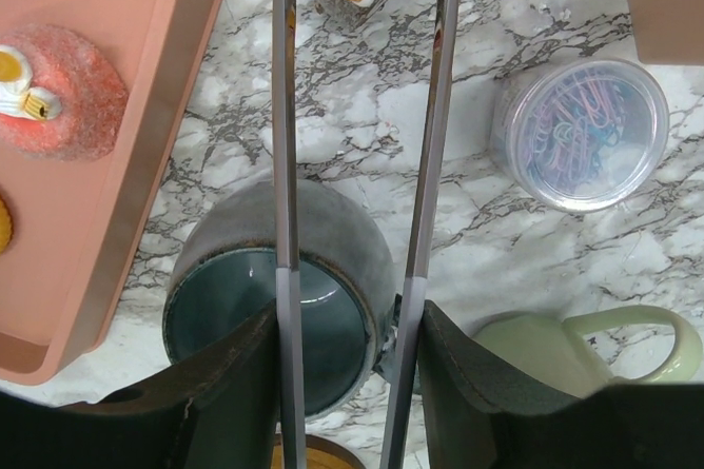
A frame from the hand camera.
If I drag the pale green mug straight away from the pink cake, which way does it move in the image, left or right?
right
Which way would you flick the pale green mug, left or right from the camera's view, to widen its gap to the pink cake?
right
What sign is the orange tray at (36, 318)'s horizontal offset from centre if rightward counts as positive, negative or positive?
negative
